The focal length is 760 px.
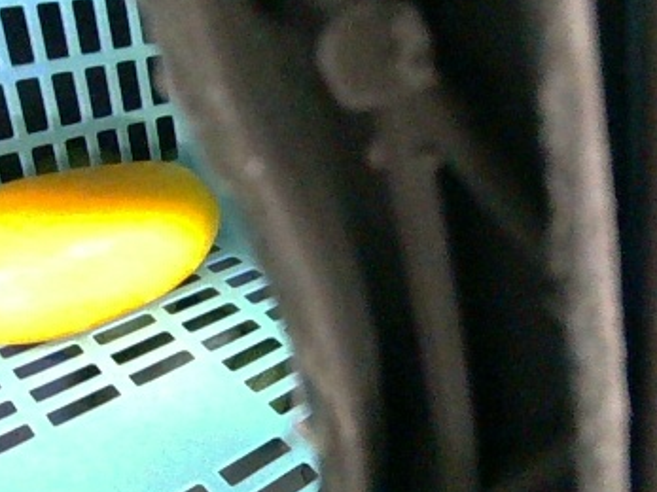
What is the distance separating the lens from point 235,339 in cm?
27.6

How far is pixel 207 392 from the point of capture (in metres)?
0.253

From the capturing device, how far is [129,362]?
0.267 metres

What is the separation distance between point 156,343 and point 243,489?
7.7 cm

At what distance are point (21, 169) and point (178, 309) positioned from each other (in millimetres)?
77

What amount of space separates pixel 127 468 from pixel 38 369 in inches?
2.37

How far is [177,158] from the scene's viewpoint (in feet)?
1.072

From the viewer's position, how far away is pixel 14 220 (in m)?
0.260

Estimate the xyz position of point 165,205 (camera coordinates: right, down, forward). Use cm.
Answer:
(-5.8, -1.5, 28.1)

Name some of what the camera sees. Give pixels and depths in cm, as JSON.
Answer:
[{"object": "mango", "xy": [67, 250], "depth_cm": 26.2}]

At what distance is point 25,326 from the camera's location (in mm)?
265

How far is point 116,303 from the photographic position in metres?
0.277

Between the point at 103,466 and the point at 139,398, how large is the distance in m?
0.029

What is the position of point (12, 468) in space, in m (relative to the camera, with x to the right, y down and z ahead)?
(-0.091, 0.064, 0.230)

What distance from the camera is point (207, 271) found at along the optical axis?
12.22 inches
